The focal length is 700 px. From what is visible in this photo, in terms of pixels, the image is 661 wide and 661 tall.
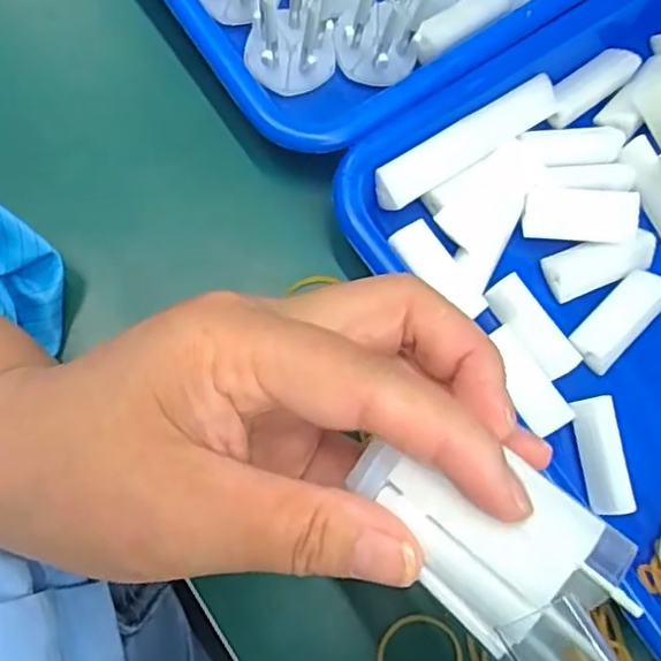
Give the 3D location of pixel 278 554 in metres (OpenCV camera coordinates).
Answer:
(-0.012, 0.052, 0.161)

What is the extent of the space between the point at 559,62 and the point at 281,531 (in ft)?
0.82

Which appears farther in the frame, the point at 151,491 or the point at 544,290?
the point at 544,290

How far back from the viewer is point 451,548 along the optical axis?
0.533 ft

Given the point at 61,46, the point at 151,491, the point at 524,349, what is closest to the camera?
the point at 151,491

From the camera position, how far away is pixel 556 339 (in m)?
0.29

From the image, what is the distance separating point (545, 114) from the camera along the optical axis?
0.30 meters

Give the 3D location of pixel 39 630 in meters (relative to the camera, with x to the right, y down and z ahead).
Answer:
(-0.086, 0.088, 0.205)

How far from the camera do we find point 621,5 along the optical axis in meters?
0.31

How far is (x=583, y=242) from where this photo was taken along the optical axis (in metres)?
0.29

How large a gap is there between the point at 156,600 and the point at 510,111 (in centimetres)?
27.6

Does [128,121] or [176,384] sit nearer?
[176,384]

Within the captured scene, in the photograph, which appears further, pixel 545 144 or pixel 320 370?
pixel 545 144

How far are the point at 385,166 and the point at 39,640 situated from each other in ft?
0.68

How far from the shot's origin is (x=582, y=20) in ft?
1.00

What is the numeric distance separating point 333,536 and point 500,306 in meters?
0.15

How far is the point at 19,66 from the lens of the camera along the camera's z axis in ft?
1.01

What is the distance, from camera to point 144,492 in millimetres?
153

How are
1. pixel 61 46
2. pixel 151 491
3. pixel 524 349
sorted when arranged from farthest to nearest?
pixel 61 46, pixel 524 349, pixel 151 491

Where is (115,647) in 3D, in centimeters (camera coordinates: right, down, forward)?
(-8.3, 12.2, 26.9)

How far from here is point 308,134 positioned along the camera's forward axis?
280 millimetres

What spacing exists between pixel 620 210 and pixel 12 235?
241 millimetres
